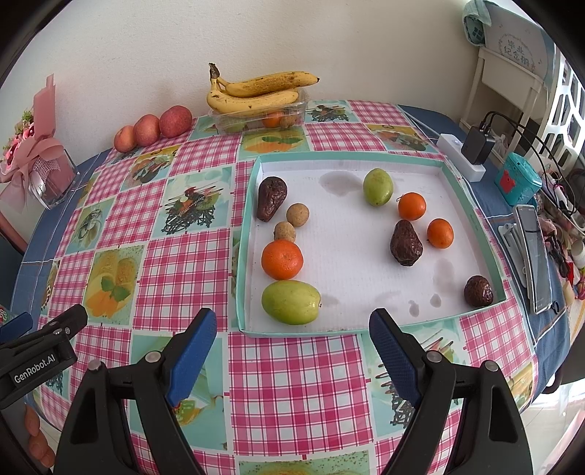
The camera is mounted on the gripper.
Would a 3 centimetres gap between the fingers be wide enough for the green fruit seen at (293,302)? no
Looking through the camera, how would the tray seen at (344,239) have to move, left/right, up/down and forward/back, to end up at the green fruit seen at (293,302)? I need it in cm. left by 5.7; down by 5.5; back by 6.3
